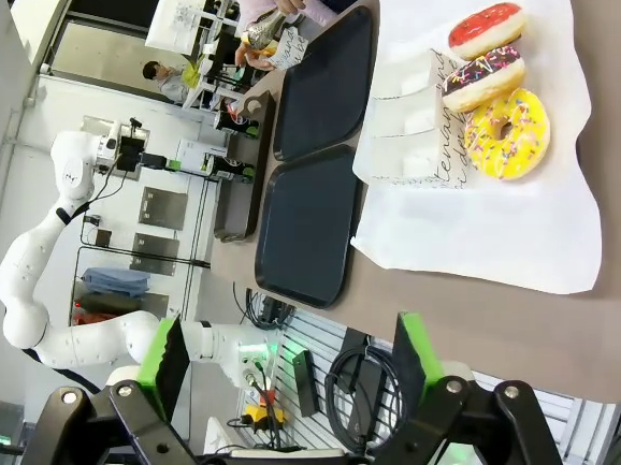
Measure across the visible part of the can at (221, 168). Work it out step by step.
Real span ~ 12.8 cm
Edge pixels: (204, 164), (253, 176)
Apparent span = sqrt((253 - 204)**2 + (176 - 164)**2) = 50 px
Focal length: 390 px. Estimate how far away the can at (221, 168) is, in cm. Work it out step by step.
Distance from the camera = focal length * real span / apparent span = 390 * 12.8 / 50 = 99.8 cm
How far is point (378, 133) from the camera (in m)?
0.466
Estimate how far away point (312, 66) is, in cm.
80.3
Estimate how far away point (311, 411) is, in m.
0.805
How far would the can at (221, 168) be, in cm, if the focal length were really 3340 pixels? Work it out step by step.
Distance from the camera = focal length * real span / apparent span = 3340 * 12.8 / 50 = 855.0 cm
